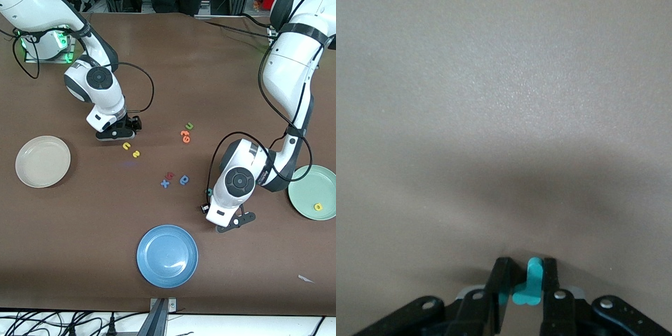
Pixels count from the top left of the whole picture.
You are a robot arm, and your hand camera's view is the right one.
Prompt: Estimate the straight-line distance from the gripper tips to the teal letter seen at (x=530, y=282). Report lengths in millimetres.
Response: about 16 millimetres

